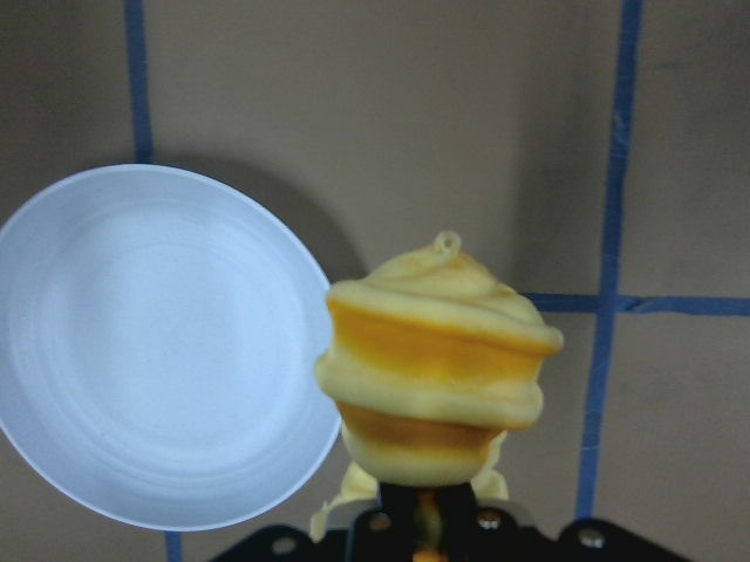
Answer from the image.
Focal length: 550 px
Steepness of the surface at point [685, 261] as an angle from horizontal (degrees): 0
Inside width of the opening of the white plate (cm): 19.0
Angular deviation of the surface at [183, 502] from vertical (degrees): 40
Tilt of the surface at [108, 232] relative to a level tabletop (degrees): 14
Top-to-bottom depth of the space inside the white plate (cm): 2.4
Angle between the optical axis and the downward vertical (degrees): 14
